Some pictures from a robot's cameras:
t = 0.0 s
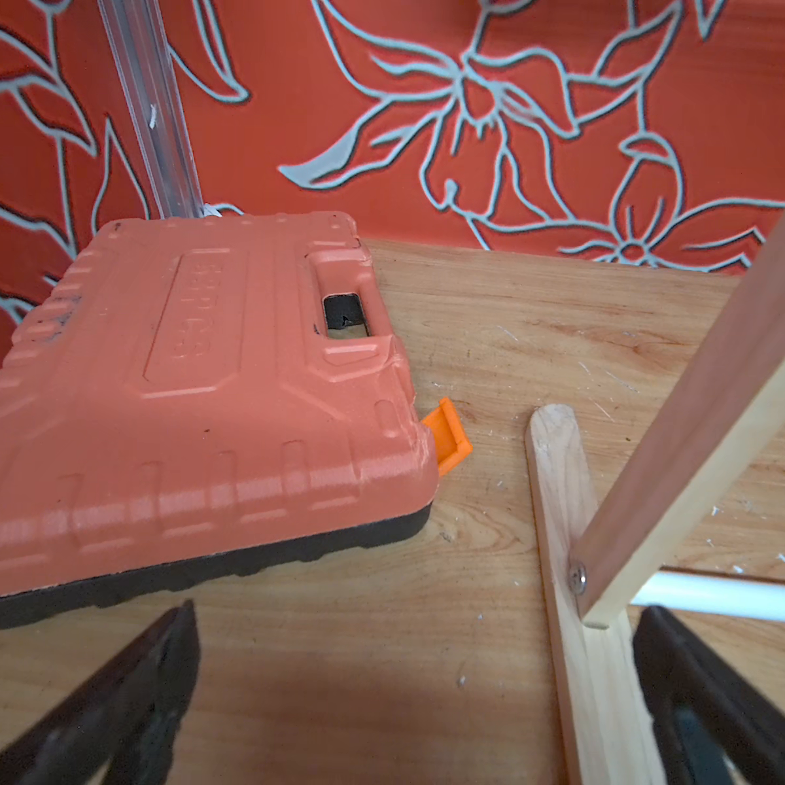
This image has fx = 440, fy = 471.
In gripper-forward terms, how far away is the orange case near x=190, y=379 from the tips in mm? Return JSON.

{"result_mm": 120}

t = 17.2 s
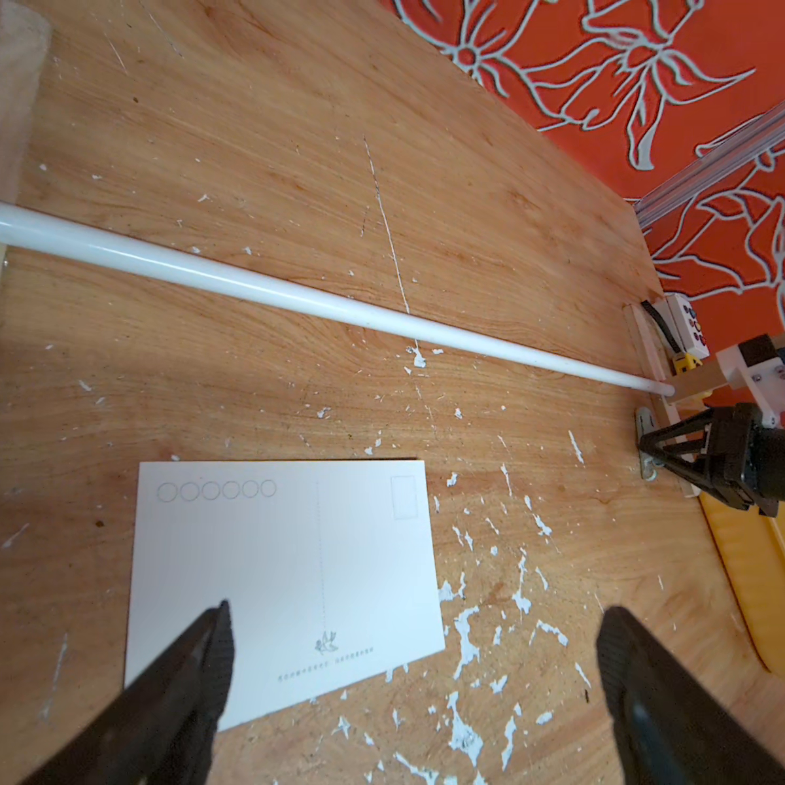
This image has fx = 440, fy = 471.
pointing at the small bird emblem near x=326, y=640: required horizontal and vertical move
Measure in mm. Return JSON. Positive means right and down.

{"right_mm": -41, "down_mm": 96}

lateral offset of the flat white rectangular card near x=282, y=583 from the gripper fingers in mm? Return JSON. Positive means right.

{"right_mm": -59}

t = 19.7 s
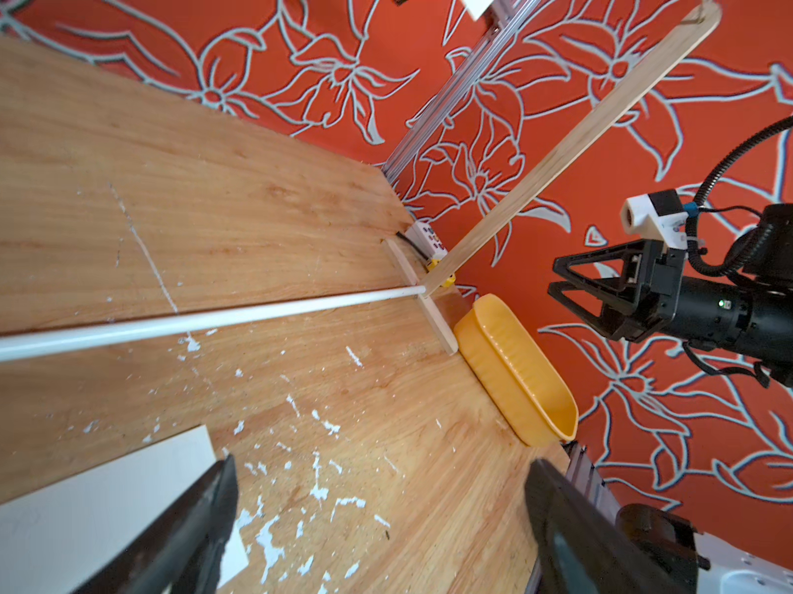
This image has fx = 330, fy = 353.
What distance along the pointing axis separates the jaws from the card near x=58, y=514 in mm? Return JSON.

{"result_mm": 48}

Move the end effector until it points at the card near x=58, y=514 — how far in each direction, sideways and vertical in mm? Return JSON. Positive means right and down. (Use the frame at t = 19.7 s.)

{"right_mm": -178, "down_mm": 97}

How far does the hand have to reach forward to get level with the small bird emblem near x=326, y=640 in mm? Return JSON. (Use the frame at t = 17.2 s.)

{"result_mm": 63}

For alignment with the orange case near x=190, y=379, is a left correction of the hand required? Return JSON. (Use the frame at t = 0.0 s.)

{"result": true}

